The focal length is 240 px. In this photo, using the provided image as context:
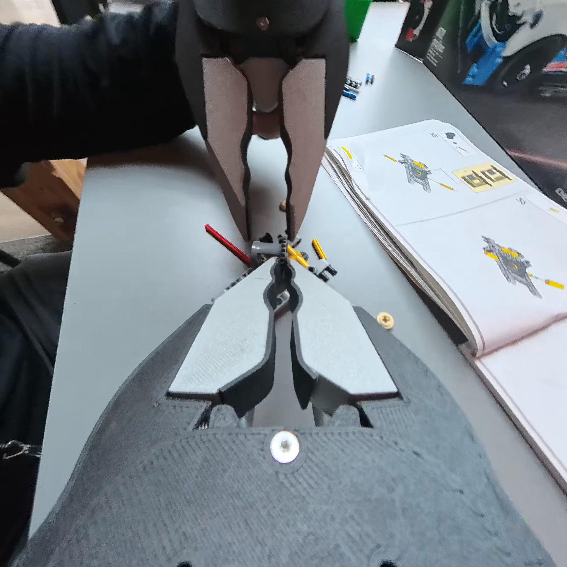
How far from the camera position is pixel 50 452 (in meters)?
0.134

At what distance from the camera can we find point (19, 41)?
0.197 meters

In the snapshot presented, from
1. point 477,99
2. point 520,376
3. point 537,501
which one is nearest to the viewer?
point 537,501

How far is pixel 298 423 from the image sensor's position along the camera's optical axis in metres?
0.148

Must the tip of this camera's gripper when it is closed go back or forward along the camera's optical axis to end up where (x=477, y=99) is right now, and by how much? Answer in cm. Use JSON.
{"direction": "forward", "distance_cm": 17.4}

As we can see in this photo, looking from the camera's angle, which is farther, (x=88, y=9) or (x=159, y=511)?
(x=88, y=9)

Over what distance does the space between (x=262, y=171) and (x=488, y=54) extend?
1.117ft

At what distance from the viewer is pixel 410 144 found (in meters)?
0.294

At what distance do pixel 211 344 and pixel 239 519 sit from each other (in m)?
0.046

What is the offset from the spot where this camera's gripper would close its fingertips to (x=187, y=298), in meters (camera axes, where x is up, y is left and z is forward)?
(-0.025, 0.073, 0.030)

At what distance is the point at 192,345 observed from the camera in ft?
0.256

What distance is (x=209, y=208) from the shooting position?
0.227 meters

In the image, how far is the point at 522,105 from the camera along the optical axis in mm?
278

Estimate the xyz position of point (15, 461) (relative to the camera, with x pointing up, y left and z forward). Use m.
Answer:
(-0.136, 0.206, 0.183)

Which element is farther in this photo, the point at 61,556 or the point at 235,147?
the point at 235,147

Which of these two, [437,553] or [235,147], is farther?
[235,147]

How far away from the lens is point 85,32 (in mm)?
198

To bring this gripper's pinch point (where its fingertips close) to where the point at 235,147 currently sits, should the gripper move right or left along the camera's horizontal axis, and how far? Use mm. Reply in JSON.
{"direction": "left", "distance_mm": 28}

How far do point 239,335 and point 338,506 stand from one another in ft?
0.170

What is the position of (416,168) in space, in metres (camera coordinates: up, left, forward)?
(0.131, -0.152, 0.271)

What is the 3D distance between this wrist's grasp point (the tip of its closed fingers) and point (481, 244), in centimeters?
19.2

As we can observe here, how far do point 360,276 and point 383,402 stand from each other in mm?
149

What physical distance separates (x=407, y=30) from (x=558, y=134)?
326 mm

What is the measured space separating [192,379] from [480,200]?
315 millimetres

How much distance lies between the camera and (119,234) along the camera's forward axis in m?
0.207

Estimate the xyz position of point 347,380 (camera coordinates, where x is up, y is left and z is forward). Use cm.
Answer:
(-2.8, -1.8, 6.8)

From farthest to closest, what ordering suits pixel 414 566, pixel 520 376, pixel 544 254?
pixel 544 254, pixel 520 376, pixel 414 566
